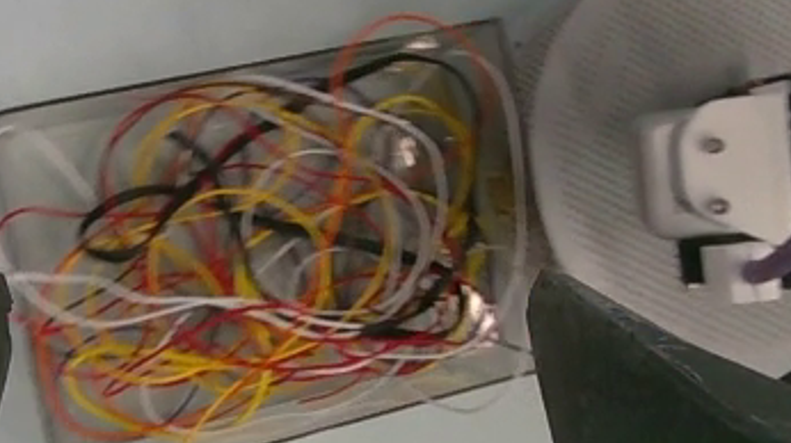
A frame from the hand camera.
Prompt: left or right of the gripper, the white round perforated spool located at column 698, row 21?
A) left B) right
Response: B

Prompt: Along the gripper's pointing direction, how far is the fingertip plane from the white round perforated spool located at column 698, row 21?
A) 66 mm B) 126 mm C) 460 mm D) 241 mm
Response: D

